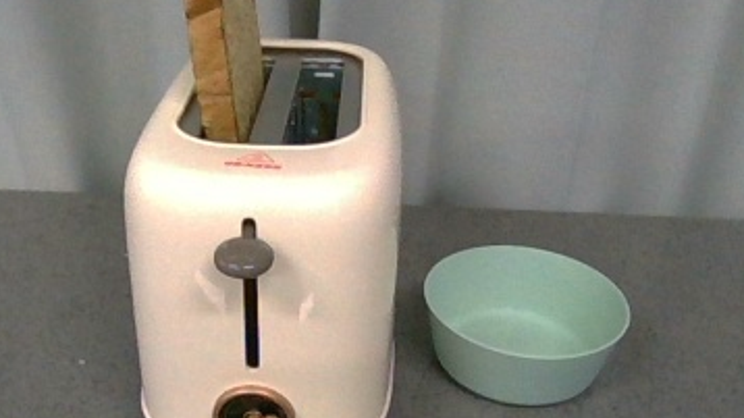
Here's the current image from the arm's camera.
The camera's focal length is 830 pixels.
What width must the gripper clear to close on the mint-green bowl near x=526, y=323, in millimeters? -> approx. 113 mm
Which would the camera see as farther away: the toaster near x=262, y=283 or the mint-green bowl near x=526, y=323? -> the mint-green bowl
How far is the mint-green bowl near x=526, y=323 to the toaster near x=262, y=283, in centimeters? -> approx. 24.1 cm
